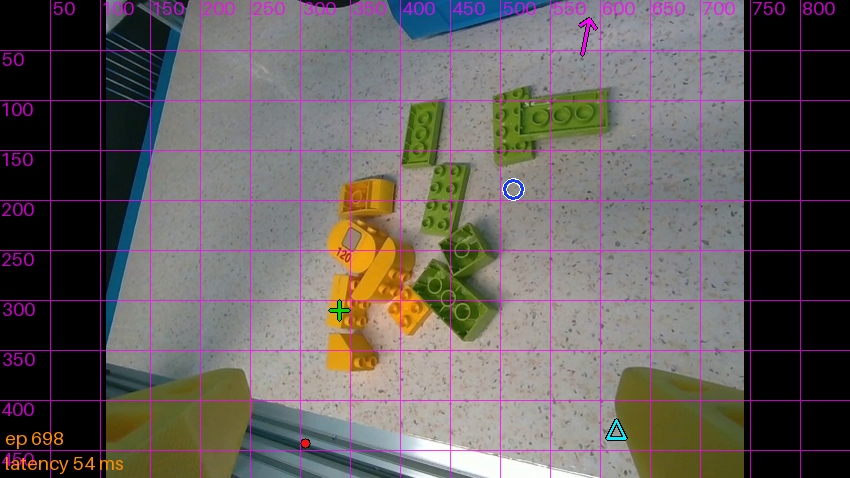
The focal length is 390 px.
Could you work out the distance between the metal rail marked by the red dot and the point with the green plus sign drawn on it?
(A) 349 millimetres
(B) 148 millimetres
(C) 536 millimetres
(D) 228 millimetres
(B) 148 millimetres

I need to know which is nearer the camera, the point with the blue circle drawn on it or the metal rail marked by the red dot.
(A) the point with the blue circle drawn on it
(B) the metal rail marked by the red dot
(A) the point with the blue circle drawn on it

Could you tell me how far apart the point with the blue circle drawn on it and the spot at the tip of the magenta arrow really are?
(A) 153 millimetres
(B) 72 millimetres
(A) 153 millimetres

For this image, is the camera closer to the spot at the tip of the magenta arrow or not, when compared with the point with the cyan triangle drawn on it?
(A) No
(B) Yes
(A) No

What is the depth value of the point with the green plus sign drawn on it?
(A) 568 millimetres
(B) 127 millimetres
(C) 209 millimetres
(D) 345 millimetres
(D) 345 millimetres

